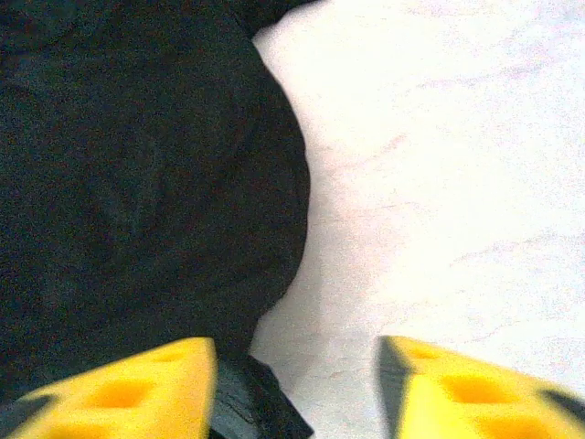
Of the point at (289, 298) and the point at (476, 22), which sits deeper in the scene?
=> The point at (476, 22)
How far is the point at (98, 162) from me, looking through this camera?
=> 34.7 centimeters
Work out how far the point at (193, 221) is from the point at (99, 202).
=> 9.7 centimeters
If I drew a straight line from the point at (476, 22) to the point at (289, 298), how long would it be?
=> 34.3 centimeters
Estimate the distance between the camera and the point at (193, 221).
=> 31.3 centimeters
